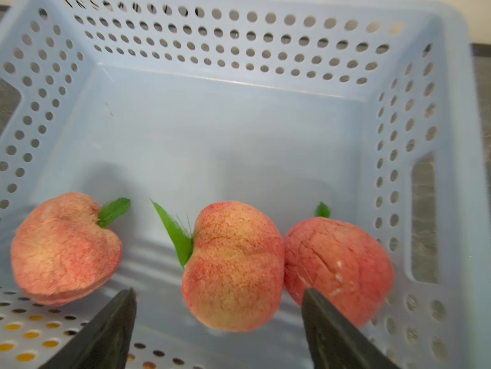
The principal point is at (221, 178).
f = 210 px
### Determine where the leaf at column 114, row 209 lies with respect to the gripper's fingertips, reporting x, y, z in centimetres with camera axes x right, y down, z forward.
(-9.1, -2.5, 9.0)

